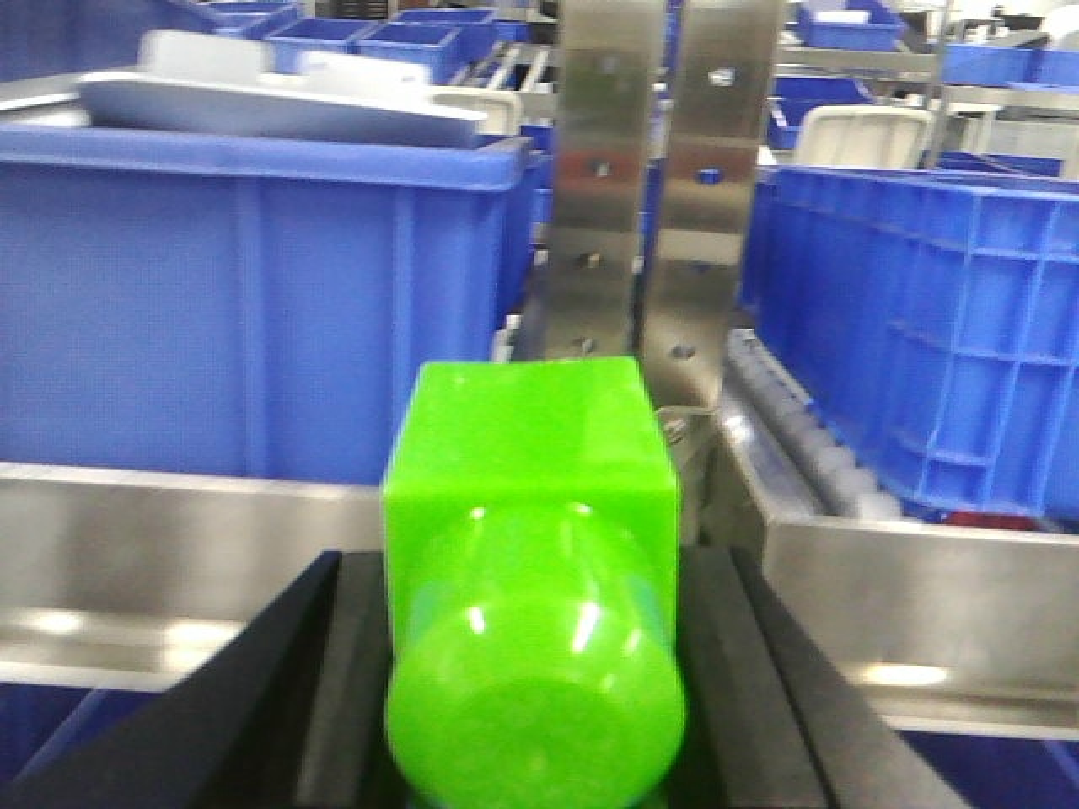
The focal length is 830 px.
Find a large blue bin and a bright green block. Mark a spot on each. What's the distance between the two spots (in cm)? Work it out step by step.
Large blue bin: at (226, 304), depth ≈ 35.5 cm
Bright green block: at (536, 698), depth ≈ 7.8 cm
Difference in the image plane ≈ 13.7 cm
Depth difference = 35.5 − 7.8 = 27.7 cm
Total distance = √(difference in the image plane² + depth difference²) = √(13.7² + 27.7²) = 30.9 cm
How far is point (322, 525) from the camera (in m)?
0.370
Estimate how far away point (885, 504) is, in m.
0.433
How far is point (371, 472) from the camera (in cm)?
37.8
